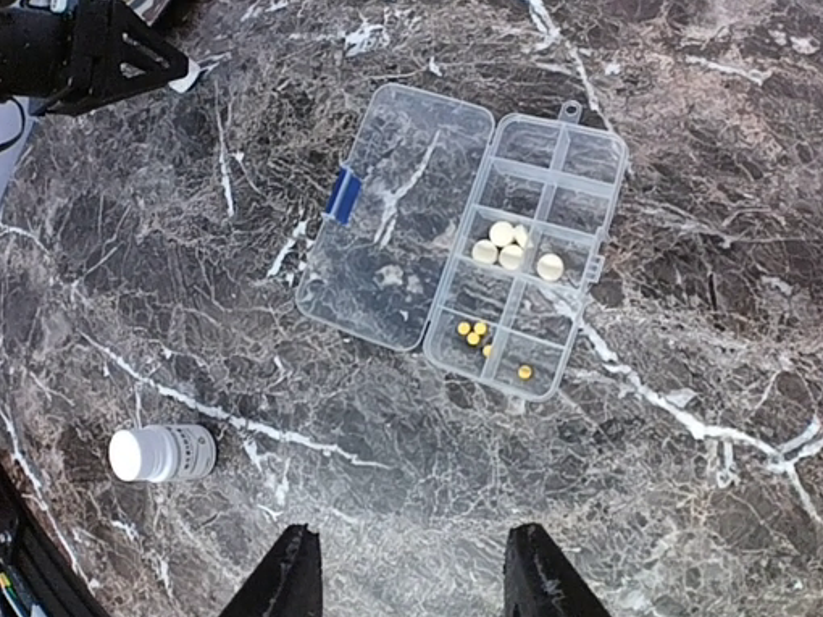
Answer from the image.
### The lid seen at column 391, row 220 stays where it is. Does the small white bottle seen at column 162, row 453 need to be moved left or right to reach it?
Right

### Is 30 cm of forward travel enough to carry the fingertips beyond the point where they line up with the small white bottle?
Yes

